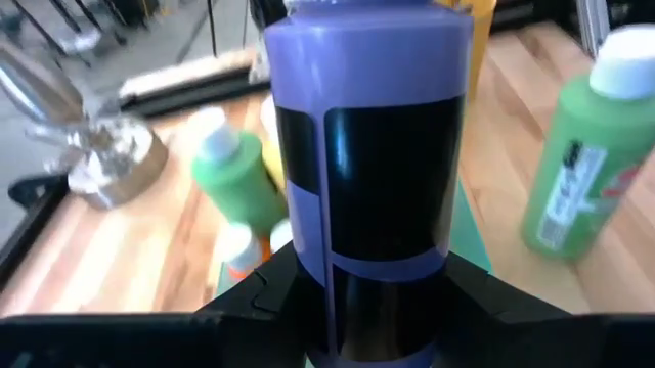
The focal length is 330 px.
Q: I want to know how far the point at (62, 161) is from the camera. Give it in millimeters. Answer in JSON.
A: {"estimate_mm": 470}
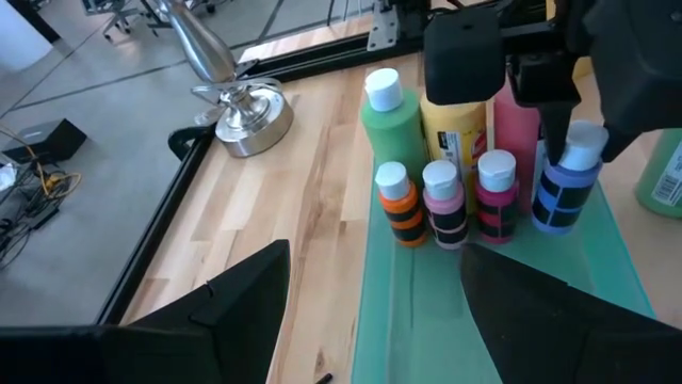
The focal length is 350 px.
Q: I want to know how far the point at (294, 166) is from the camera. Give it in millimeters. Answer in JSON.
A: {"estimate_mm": 492}
